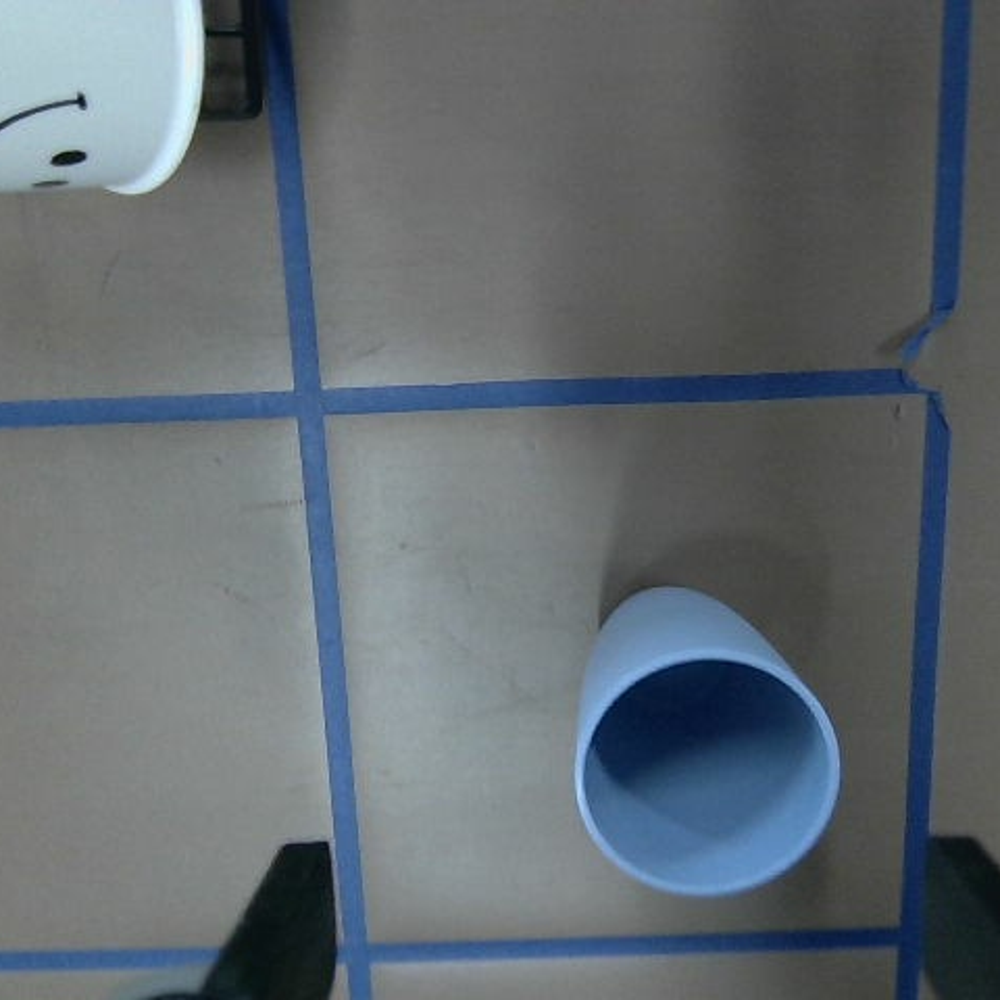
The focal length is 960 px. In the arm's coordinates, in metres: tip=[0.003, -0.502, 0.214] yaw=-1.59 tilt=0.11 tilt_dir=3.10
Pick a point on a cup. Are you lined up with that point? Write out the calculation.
Cup: pixel (705, 761)
Going straight down, the gripper lands at: (590, 528)
Error right in the image ≈ 0.042 m
Error up in the image ≈ -0.081 m
Image right, in the arm's axes = (cos(yaw), sin(yaw)) = (cos(-1.59), sin(-1.59)) = (-0.019, -1.000)
Image up, in the arm's axes = (-sin(yaw), cos(yaw)) = (1.000, -0.019)
Move = error right × image right + error up × image up = 0.042 × (-0.019, -1.000) + (-0.081) × (1.000, -0.019) = (-0.082, -0.040) m
Target = tip + move = (0.003, -0.502) + (-0.082, -0.040) = (-0.079, -0.542) m
Length of the move = √((-0.082)² + (-0.040)²) = 0.091 m
Lined up (within 0.02 m)? 0.091 ≥ 0.02, so no
